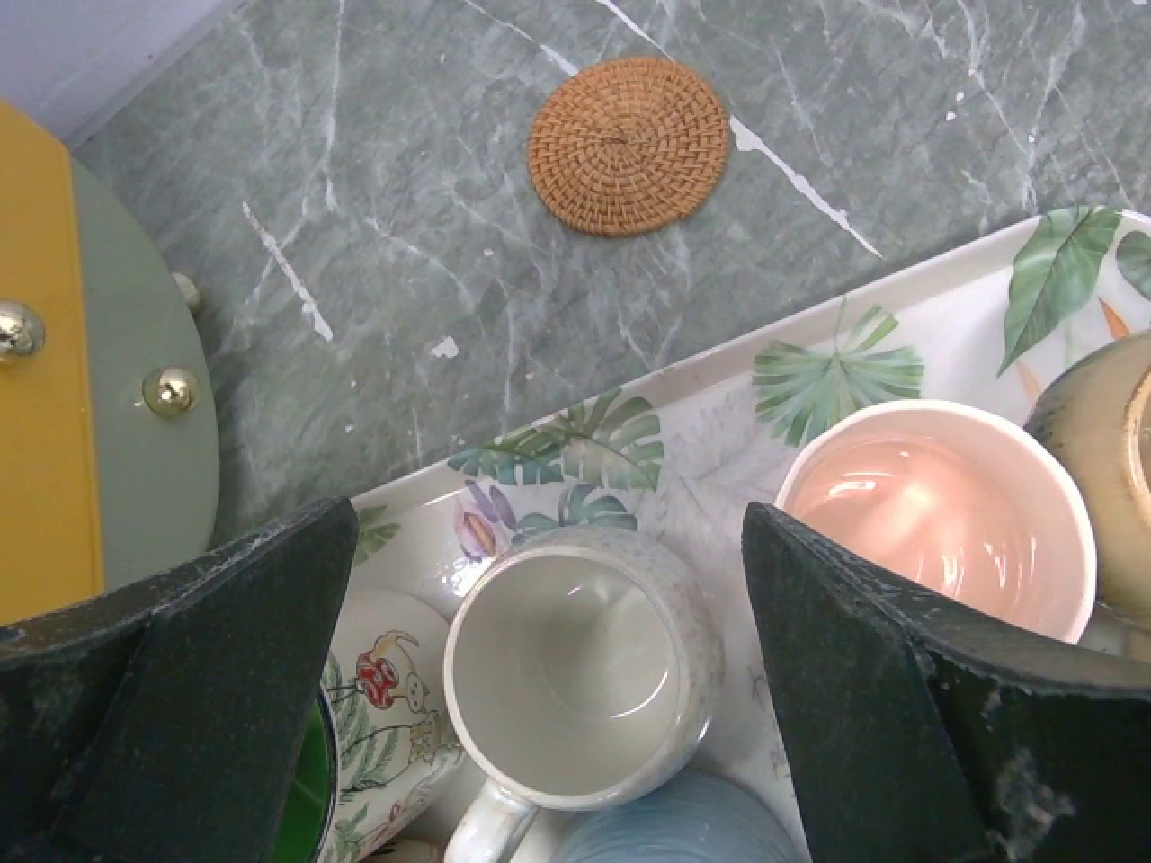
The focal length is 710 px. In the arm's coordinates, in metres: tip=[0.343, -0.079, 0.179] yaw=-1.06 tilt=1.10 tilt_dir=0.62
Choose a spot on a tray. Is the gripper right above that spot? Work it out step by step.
Tray: at (666, 457)
Where the gripper would land: (636, 548)
Error right in the image ≈ 0.003 m
Error up in the image ≈ 0.044 m
Image right, in the arm's axes = (cos(yaw), sin(yaw)) = (cos(-1.06), sin(-1.06)) = (0.489, -0.872)
Image up, in the arm's axes = (-sin(yaw), cos(yaw)) = (0.872, 0.489)
Move = error right × image right + error up × image up = 0.003 × (0.489, -0.872) + 0.044 × (0.872, 0.489) = (0.040, 0.019) m
Goal = tip + move = (0.343, -0.079) + (0.040, 0.019) = (0.383, -0.060) m
Distance to move = √(0.040² + 0.019²) = 0.044 m
Lined up (within 0.02 m)? 0.044 ≥ 0.02, so no
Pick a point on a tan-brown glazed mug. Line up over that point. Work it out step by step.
Tan-brown glazed mug: at (1092, 414)
Where the gripper would land: (636, 548)
Error right in the image ≈ 0.137 m
Error up in the image ≈ 0.039 m
Image right, in the arm's axes = (cos(yaw), sin(yaw)) = (cos(-1.06), sin(-1.06)) = (0.489, -0.872)
Image up, in the arm's axes = (-sin(yaw), cos(yaw)) = (0.872, 0.489)
Move = error right × image right + error up × image up = 0.137 × (0.489, -0.872) + 0.039 × (0.872, 0.489) = (0.101, -0.100) m
Goal = tip + move = (0.343, -0.079) + (0.101, -0.100) = (0.444, -0.179) m
Distance to move = √(0.101² + (-0.100)²) = 0.142 m
Lined up already (within 0.02 m)? 0.142 ≥ 0.02, so no
